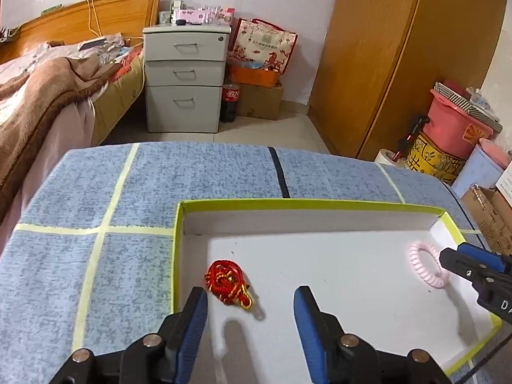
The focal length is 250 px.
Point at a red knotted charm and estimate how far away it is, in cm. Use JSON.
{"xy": [225, 276], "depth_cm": 15.1}
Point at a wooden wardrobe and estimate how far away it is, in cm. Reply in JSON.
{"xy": [390, 46], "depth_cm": 63.8}
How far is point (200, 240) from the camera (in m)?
0.18
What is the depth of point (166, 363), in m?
0.07
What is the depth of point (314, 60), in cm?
132.3
